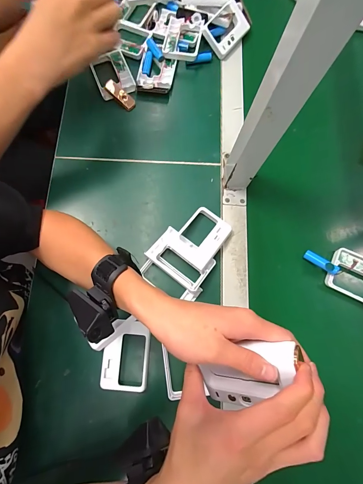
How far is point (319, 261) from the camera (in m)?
0.396
